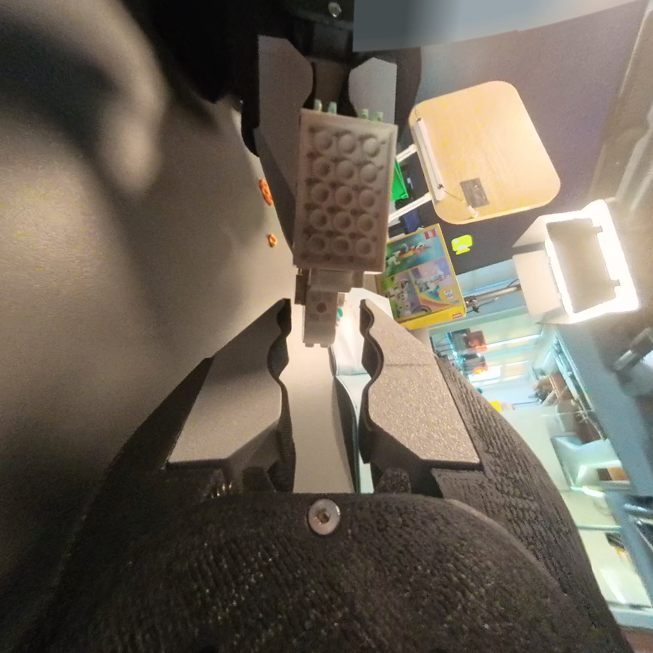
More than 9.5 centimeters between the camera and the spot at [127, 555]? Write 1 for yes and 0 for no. 0
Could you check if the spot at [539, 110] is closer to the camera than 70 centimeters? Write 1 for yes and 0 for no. 0
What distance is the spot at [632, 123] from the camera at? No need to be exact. 130 centimeters
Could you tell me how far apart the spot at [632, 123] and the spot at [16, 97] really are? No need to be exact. 216 centimeters
